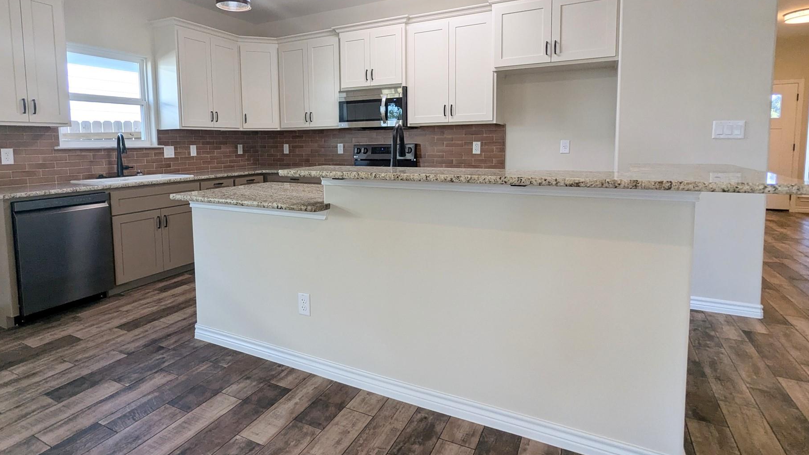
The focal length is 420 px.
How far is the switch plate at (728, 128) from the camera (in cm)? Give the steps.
Edge pixels: (712, 130), (745, 130)
Real size ≈ 22.1 cm
Size in pixels = 745 - 712 = 33 px
Depth = focal length × real size / size in pixels = 420 × 22.1 / 33 = 281.3 cm
